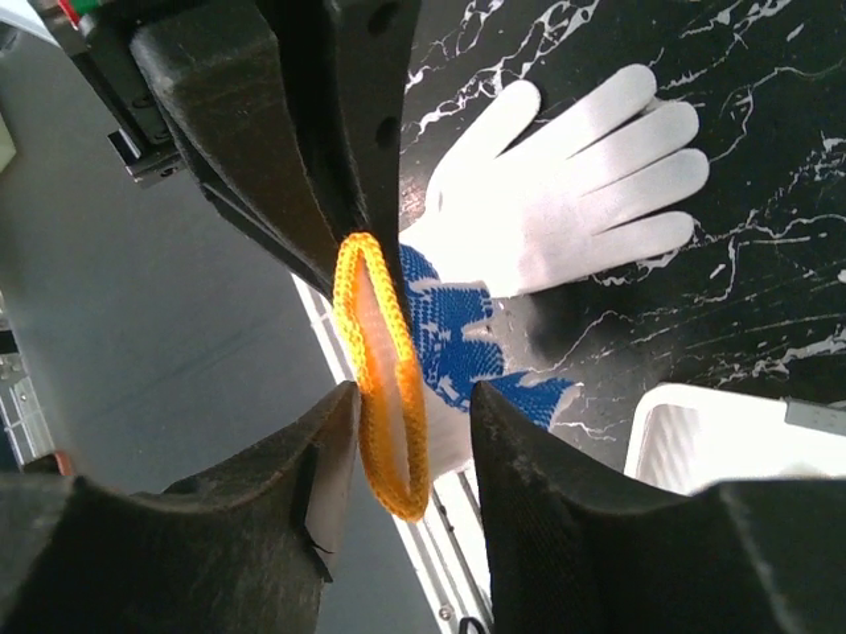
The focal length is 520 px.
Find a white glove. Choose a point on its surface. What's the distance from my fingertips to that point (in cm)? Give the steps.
Where the fingertips would meet: pixel (415, 391), depth ~ 14.9 cm
White glove: pixel (526, 218), depth ~ 36.3 cm
Forward = object depth - fingertip depth = 36.3 - 14.9 = 21.4 cm
Right of the fingertips ~ 7.4 cm
Down from the fingertips ~ -9.3 cm
Straight-line distance = sqrt(forward**2 + right**2 + down**2) = sqrt(21.4**2 + 7.4**2 + (-9.3)**2) = 24.5 cm
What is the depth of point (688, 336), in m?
0.332
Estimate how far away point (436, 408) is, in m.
0.167
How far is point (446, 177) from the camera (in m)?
0.385
